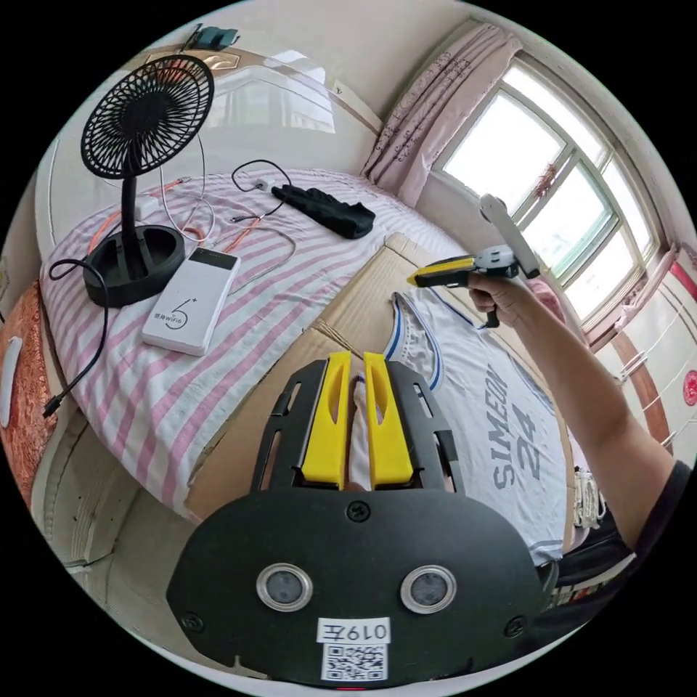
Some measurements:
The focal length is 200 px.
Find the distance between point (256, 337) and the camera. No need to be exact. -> roughly 32 centimetres
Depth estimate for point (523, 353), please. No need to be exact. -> roughly 91 centimetres
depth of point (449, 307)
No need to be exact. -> roughly 66 centimetres
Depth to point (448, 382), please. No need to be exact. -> roughly 44 centimetres
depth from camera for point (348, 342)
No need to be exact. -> roughly 38 centimetres
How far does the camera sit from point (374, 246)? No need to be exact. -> roughly 76 centimetres
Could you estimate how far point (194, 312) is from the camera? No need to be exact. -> roughly 26 centimetres
